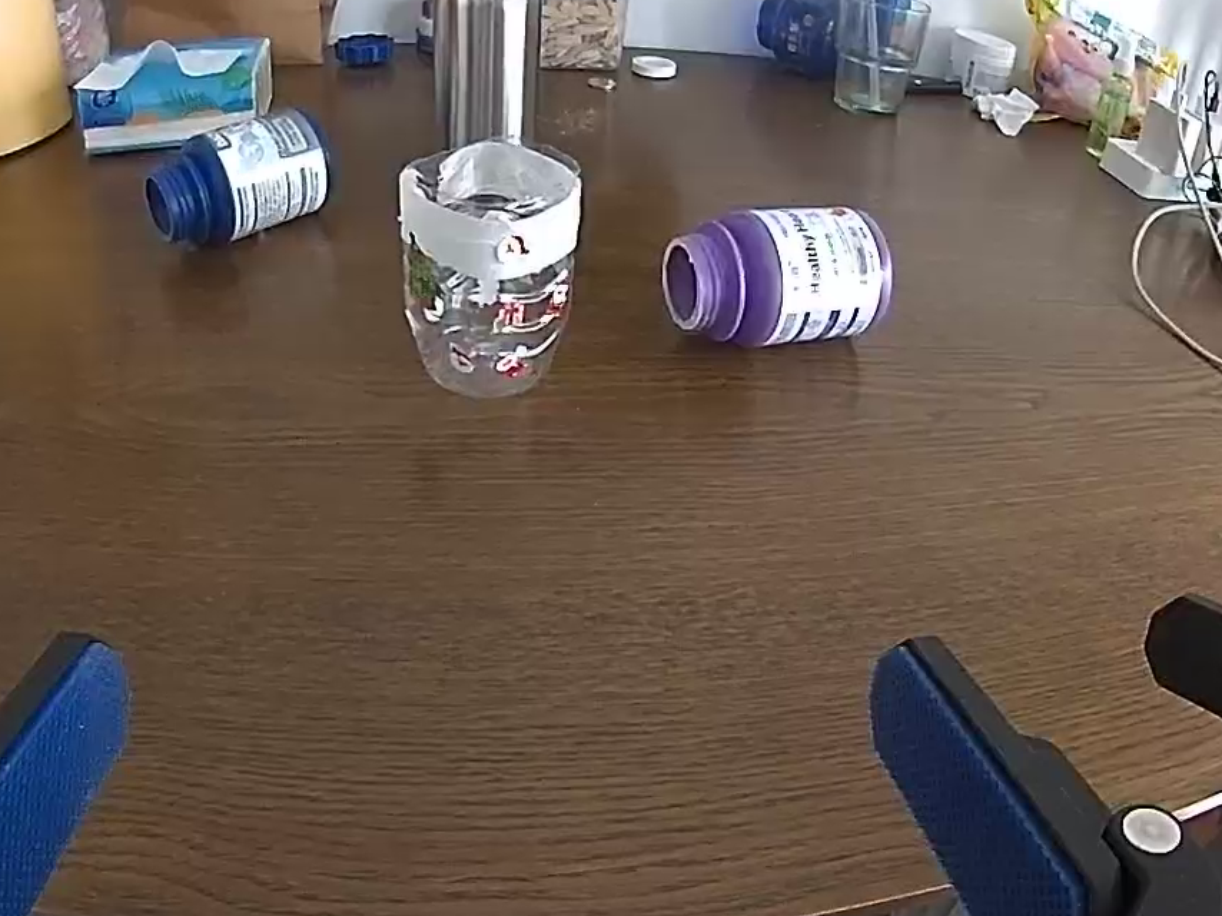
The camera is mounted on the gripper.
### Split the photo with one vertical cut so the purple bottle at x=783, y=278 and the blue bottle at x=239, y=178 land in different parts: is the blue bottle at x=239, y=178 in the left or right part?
left

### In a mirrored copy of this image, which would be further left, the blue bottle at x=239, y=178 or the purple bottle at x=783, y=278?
the purple bottle

